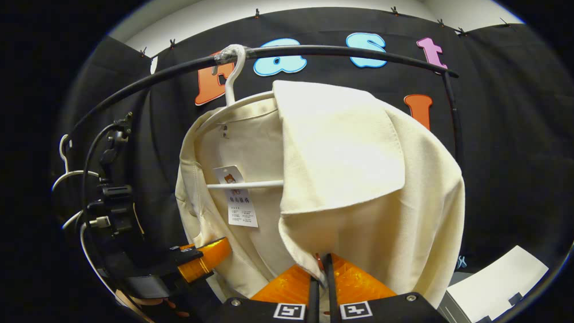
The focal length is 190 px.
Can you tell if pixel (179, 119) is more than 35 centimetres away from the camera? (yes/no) Yes.
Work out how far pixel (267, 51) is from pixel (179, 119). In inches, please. About 32.0 inches.
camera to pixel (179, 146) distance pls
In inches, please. About 32.3 inches.
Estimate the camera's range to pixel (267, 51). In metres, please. About 0.191 metres.
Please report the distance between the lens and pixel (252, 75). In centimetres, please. About 74.9 centimetres.
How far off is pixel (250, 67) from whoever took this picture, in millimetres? About 746 millimetres.
